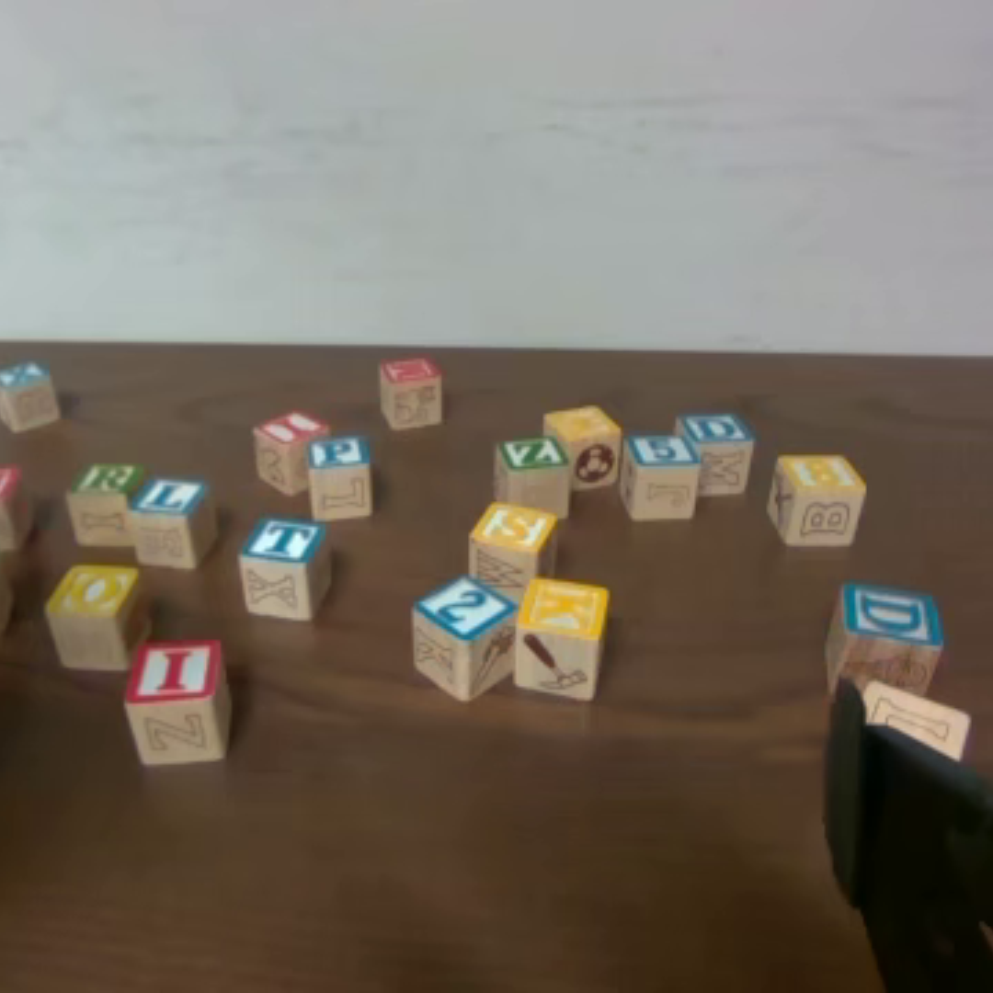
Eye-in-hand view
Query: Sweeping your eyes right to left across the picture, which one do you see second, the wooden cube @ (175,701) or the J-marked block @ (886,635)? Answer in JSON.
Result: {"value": "the wooden cube"}
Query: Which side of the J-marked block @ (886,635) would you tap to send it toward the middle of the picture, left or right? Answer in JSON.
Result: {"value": "right"}
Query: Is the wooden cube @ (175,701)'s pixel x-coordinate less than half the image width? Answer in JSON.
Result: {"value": "yes"}
